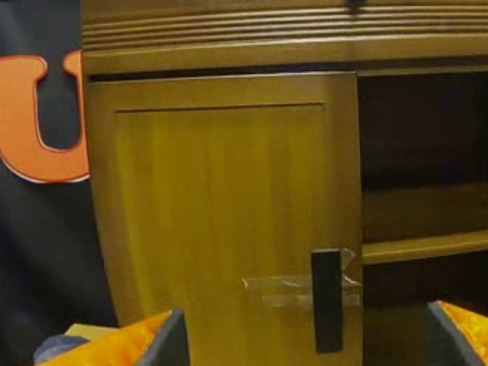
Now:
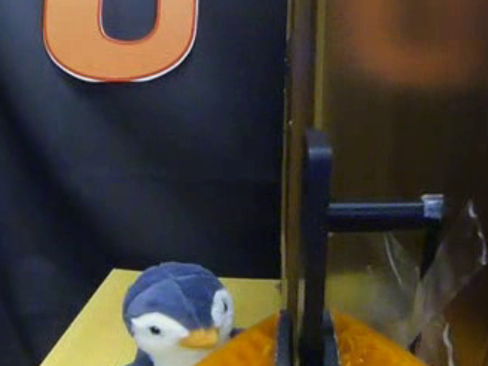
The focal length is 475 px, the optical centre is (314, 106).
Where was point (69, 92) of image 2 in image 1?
[23, 191]
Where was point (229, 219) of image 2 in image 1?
hidden
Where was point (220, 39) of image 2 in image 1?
hidden
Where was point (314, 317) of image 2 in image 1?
on the gripper
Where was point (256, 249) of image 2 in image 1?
hidden
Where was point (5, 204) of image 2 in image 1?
out of view
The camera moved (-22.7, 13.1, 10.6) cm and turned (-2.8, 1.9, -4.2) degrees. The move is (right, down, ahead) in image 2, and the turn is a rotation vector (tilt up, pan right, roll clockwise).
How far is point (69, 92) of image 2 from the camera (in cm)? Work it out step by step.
Match in image 1: (23, 191)
Lens distortion: too large to triangulate
Depth by eye: about 69.9 cm
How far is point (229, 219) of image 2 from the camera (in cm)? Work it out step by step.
Match in image 1: hidden, so can't triangulate
Depth by eye: about 75.6 cm
